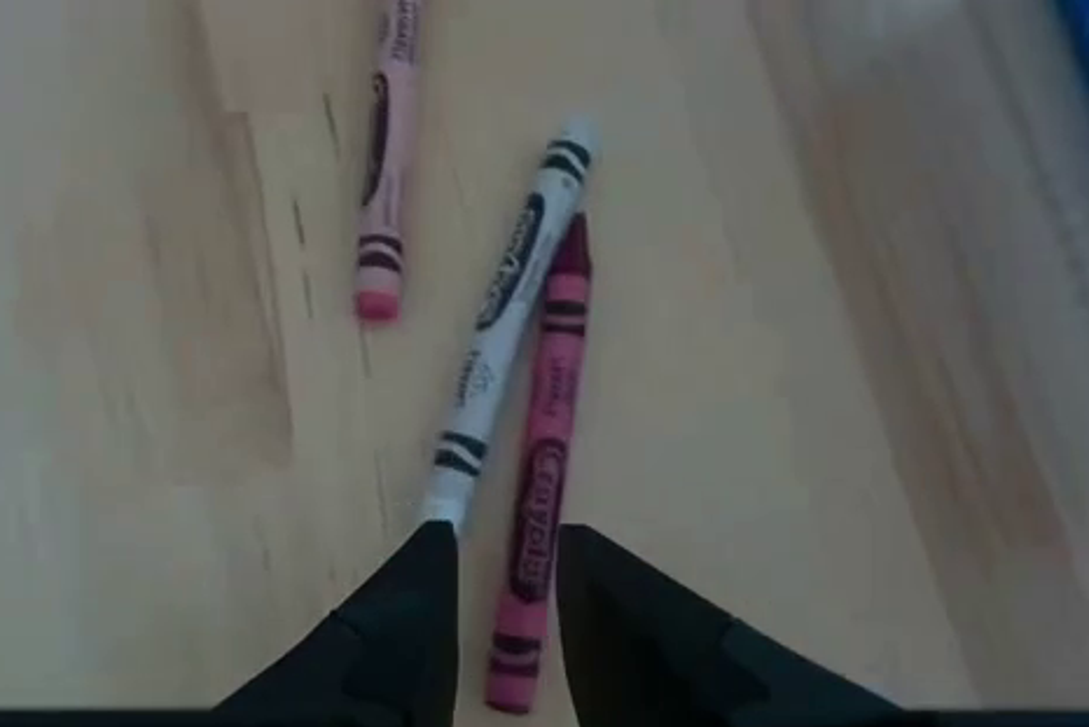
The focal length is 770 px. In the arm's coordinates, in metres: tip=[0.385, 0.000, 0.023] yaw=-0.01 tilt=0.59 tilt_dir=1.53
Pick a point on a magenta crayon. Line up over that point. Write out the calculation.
Magenta crayon: at (540, 506)
Spot straight below the gripper: (498, 564)
Offset right in the picture ≈ 0.008 m
Offset up in the picture ≈ 0.010 m
Picture right, in the arm's axes = (cos(yaw), sin(yaw)) = (cos(-0.01), sin(-0.01)) = (1.000, -0.010)
Picture up, in the arm's axes = (-sin(yaw), cos(yaw)) = (0.010, 1.000)
Move = offset right × picture right + offset up × picture up = 0.008 × (1.000, -0.010) + 0.010 × (0.010, 1.000) = (0.008, 0.010) m
Target = tip + move = (0.385, 0.000) + (0.008, 0.010) = (0.393, 0.010) m
Length of the move = √(0.008² + 0.010²) = 0.013 m
Lined up to begin with (within 0.02 m)? 0.013 < 0.02, so yes
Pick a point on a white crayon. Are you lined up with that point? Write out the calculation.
White crayon: at (503, 316)
Spot straight below the gripper: (498, 564)
Offset right in the picture ≈ 0.002 m
Offset up in the picture ≈ 0.045 m
Picture right, in the arm's axes = (cos(yaw), sin(yaw)) = (cos(-0.01), sin(-0.01)) = (1.000, -0.010)
Picture up, in the arm's axes = (-sin(yaw), cos(yaw)) = (0.010, 1.000)
Move = offset right × picture right + offset up × picture up = 0.002 × (1.000, -0.010) + 0.045 × (0.010, 1.000) = (0.002, 0.045) m
Target = tip + move = (0.385, 0.000) + (0.002, 0.045) = (0.387, 0.045) m
Length of the move = √(0.002² + 0.045²) = 0.045 m
Lined up (within 0.02 m)? 0.045 ≥ 0.02, so no
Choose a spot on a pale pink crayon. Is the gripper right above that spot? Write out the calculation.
Pale pink crayon: at (379, 174)
Spot straight below the gripper: (498, 564)
Offset right in the picture ≈ -0.022 m
Offset up in the picture ≈ 0.072 m
Picture right, in the arm's axes = (cos(yaw), sin(yaw)) = (cos(-0.01), sin(-0.01)) = (1.000, -0.010)
Picture up, in the arm's axes = (-sin(yaw), cos(yaw)) = (0.010, 1.000)
Move = offset right × picture right + offset up × picture up = -0.022 × (1.000, -0.010) + 0.072 × (0.010, 1.000) = (-0.021, 0.072) m
Target = tip + move = (0.385, 0.000) + (-0.021, 0.072) = (0.364, 0.072) m
Length of the move = √((-0.021)² + 0.072²) = 0.075 m
Lined up (within 0.02 m)? 0.075 ≥ 0.02, so no
